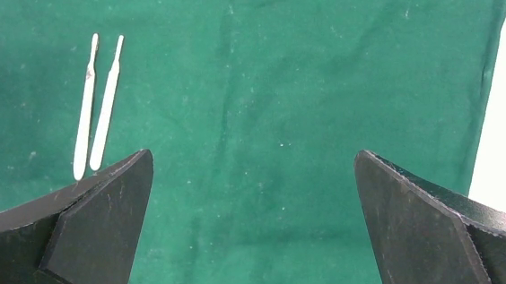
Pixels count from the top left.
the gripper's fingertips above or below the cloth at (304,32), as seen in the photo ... below
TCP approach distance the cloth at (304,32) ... 13.3 centimeters
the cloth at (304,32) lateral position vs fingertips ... 3.7 centimeters to the right
